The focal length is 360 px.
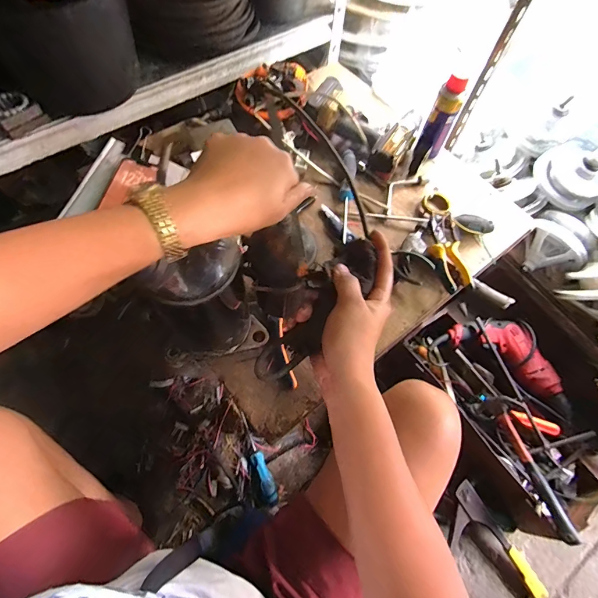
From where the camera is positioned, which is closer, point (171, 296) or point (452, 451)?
point (171, 296)

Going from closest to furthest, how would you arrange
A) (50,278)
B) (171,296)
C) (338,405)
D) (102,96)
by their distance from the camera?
1. (50,278)
2. (338,405)
3. (171,296)
4. (102,96)

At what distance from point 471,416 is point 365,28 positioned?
96.6cm

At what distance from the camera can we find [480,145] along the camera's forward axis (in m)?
0.853

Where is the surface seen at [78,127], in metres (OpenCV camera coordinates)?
(-0.396, -0.307, 0.642)

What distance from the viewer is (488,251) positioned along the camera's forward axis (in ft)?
2.171

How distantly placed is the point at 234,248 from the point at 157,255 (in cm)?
13.0

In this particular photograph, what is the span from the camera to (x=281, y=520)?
0.488 metres

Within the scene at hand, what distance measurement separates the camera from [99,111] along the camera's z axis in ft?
2.073

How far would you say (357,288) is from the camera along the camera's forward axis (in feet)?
1.046

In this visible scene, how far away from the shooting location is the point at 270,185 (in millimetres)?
291

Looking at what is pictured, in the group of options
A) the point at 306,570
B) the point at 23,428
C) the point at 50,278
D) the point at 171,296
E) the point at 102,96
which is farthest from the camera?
the point at 102,96

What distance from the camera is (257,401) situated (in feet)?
1.758

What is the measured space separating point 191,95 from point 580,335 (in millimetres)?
956

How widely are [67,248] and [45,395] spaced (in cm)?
82.7

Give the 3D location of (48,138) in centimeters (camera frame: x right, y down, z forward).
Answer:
(-44.2, -28.3, 63.2)

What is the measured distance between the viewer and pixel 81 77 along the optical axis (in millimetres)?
579

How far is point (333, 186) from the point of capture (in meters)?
0.714

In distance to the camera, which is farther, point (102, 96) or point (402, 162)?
point (402, 162)

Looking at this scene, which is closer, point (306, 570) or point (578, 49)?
point (306, 570)

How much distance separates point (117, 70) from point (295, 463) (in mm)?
821

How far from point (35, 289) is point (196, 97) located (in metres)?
0.661

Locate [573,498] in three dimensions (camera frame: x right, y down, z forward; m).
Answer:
(0.547, 0.398, 0.714)
